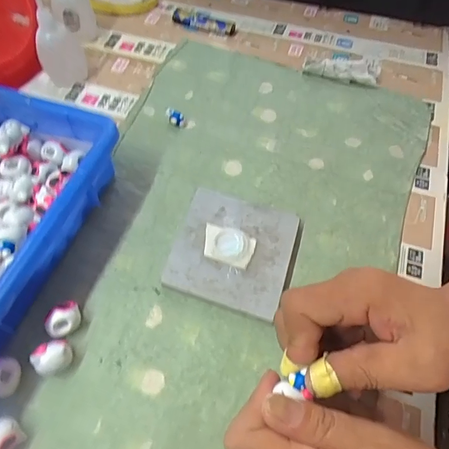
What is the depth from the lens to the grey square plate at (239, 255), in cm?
33.5
